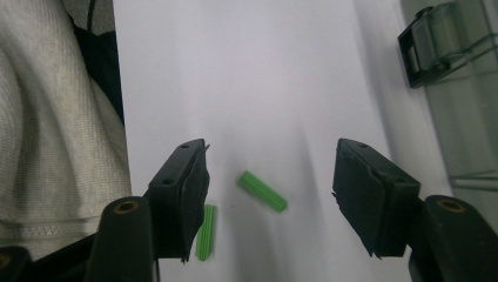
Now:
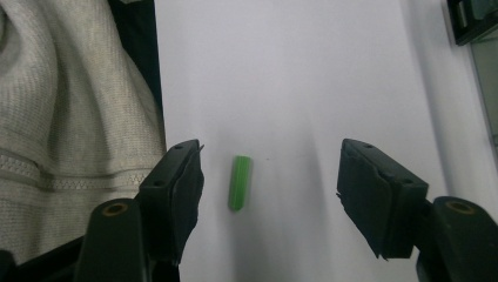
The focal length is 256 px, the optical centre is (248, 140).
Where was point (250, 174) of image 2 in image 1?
[215, 222]
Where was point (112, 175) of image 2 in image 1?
[83, 220]
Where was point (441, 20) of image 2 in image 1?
[396, 62]
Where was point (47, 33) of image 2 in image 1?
[12, 81]
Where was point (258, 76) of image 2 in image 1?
[221, 123]
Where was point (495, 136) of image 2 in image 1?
[452, 178]
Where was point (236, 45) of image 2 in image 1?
[198, 91]
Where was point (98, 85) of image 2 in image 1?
[65, 130]
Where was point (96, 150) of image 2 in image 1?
[68, 194]
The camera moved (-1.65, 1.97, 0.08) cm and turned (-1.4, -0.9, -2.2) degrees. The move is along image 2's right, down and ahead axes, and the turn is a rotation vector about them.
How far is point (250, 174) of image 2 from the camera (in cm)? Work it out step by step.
Match in image 1: (215, 222)
Lens distortion: small
With the camera's turn undone = (215, 222) rotated by (1.4, 0.9, 2.2) degrees = (216, 214)
Disparity in y = 214 - 174 = 40 px
Pixels from centre = 214 - 140 = 74 px
Depth = (focal length * move down - pixels from centre * move ahead) / disparity = (256 * 1.97 - 74 * 0.08) / 40 = (504.32 - 5.92) / 40 = 498.4 / 40 = 12.5 cm
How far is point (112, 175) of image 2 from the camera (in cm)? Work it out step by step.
Match in image 1: (83, 220)
Lens distortion: small
With the camera's turn undone = (83, 220) rotated by (1.4, 0.9, 2.2) degrees = (87, 206)
Disparity in y = 206 - 175 = 31 px
Pixels from centre = 206 - 140 = 66 px
Depth = (focal length * move down - pixels from centre * move ahead) / disparity = (256 * 1.97 - 66 * 0.08) / 31 = (504.32 - 5.28) / 31 = 499.04 / 31 = 16.1 cm
